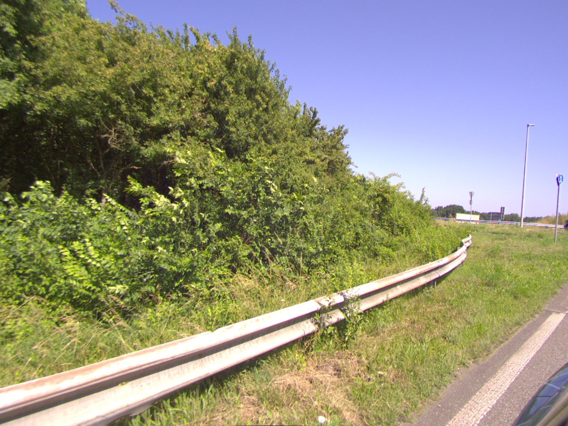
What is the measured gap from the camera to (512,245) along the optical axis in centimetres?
1457

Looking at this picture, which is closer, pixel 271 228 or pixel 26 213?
pixel 26 213

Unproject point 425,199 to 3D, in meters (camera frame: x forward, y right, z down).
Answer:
(22.68, 8.95, -0.81)

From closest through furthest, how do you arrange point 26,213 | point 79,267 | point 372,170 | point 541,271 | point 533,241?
point 79,267, point 26,213, point 541,271, point 533,241, point 372,170

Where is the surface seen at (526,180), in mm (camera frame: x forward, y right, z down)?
(28739, 19358, -2507)

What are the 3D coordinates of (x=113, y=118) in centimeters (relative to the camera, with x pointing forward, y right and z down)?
(762, -375, -200)

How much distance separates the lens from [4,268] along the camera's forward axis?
14.7 feet

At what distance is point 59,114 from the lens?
748 centimetres

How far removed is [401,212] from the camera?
17.1 meters

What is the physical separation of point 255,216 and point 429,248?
18.1 ft

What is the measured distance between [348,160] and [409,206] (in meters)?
6.48

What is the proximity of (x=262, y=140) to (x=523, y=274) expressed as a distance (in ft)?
26.7

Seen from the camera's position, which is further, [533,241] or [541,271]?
[533,241]

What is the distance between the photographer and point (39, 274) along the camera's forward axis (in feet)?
15.7

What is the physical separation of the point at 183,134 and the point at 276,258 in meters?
4.29

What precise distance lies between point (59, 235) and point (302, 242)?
5.45 metres

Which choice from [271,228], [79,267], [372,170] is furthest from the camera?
[372,170]

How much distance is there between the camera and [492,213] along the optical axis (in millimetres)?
43205

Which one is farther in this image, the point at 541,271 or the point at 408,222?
the point at 408,222

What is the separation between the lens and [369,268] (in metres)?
9.50

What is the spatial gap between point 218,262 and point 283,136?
8.45 metres

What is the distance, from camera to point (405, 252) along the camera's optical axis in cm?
1176

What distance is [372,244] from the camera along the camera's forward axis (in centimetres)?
1162
